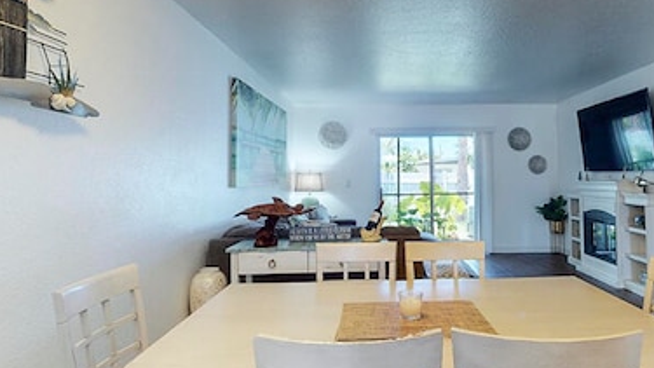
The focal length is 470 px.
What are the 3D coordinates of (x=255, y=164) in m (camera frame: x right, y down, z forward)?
(-0.72, -0.22, 5.09)

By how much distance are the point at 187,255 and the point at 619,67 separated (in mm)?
4566

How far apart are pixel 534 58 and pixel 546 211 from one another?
331 cm

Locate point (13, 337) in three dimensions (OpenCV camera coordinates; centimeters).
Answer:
(-110, 54, 186)

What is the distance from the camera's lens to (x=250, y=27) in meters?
3.57

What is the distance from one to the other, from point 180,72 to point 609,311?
114 inches

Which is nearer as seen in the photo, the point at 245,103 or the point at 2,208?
the point at 2,208

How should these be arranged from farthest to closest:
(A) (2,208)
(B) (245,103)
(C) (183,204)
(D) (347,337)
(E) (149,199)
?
(B) (245,103) > (C) (183,204) > (E) (149,199) > (A) (2,208) > (D) (347,337)

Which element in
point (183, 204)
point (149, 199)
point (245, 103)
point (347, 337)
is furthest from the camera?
point (245, 103)

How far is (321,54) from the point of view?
4.27 m

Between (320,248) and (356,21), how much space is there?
1832 mm

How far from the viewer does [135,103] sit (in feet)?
8.86

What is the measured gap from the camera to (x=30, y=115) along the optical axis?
193 centimetres

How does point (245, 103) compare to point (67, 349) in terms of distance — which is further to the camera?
point (245, 103)

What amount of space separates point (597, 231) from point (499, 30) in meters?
3.29

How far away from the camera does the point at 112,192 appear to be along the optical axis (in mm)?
2455

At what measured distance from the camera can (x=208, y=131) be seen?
3796 mm

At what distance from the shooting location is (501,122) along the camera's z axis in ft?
23.4

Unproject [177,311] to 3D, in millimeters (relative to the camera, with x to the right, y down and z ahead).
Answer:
(-965, 835, 3298)

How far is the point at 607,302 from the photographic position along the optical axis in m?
1.66

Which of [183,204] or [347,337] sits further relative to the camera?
[183,204]

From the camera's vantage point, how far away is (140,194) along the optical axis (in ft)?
9.01

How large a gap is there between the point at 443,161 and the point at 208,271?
4.83m
